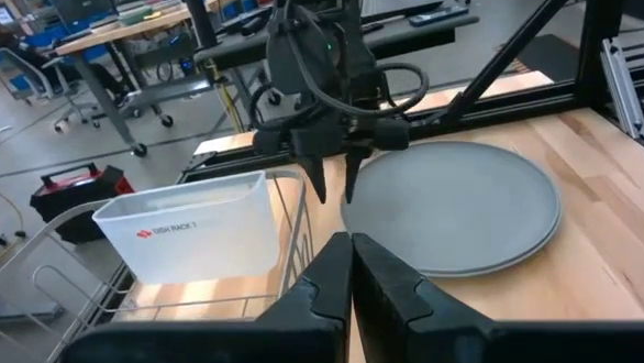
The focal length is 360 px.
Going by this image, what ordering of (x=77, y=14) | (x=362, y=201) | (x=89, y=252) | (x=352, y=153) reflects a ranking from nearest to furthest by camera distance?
(x=352, y=153)
(x=362, y=201)
(x=89, y=252)
(x=77, y=14)

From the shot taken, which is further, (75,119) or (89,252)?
(75,119)

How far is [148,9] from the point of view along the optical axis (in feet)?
8.042

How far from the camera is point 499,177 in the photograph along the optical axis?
49.4 centimetres

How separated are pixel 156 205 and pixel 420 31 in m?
0.833

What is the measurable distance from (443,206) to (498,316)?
0.170 m

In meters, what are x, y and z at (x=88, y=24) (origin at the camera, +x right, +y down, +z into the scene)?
(-2.323, -1.557, 3.496)

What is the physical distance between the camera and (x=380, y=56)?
1.002m

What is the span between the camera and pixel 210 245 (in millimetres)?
367

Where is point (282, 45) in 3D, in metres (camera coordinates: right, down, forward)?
(-0.036, -0.124, 0.326)

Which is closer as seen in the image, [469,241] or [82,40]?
[469,241]

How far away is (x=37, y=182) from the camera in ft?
10.125

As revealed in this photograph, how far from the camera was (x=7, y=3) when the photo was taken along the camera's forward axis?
3.983 m

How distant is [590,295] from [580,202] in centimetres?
13.5

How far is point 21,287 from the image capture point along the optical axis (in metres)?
1.967

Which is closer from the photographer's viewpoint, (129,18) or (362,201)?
(362,201)

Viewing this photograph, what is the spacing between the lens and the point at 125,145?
10.885 feet

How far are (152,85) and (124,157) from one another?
766mm

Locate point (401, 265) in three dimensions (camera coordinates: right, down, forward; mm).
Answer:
(18, 19, 82)

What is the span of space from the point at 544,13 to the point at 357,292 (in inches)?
22.76

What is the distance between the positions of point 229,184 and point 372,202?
0.720 feet

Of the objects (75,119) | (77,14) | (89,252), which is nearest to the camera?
(89,252)

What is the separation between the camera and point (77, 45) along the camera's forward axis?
97.61 inches
